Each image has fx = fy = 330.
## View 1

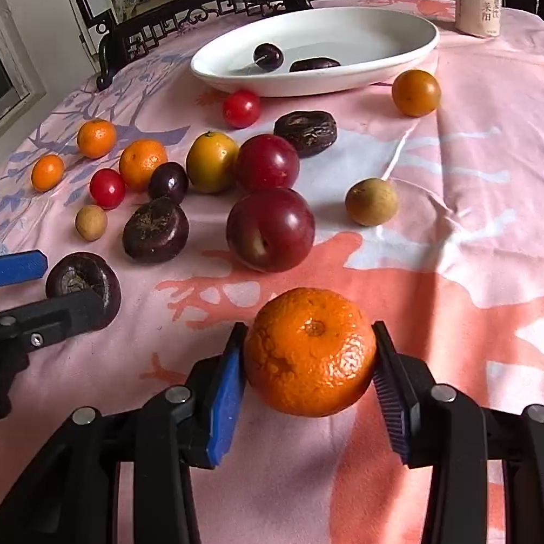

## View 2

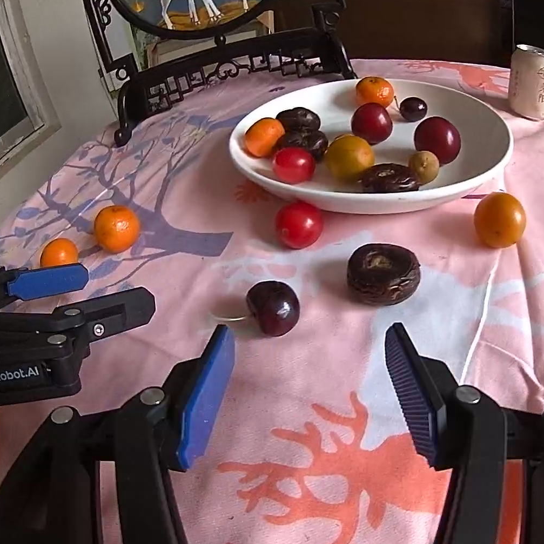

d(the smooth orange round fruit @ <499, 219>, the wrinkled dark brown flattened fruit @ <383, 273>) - 85 mm
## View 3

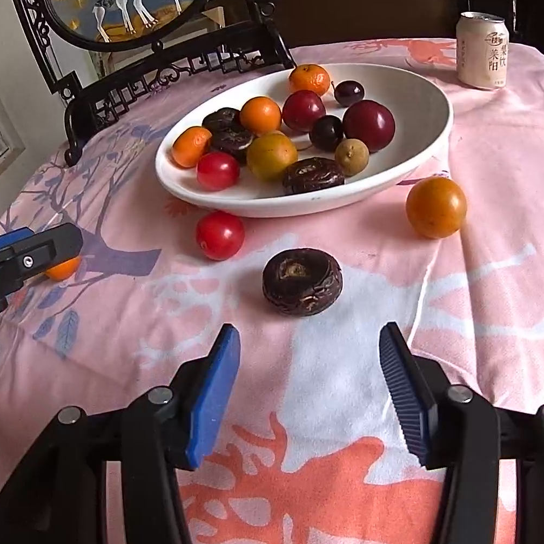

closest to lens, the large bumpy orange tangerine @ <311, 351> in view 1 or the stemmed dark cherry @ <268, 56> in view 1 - the large bumpy orange tangerine
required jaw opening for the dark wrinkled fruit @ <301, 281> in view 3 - 41 mm
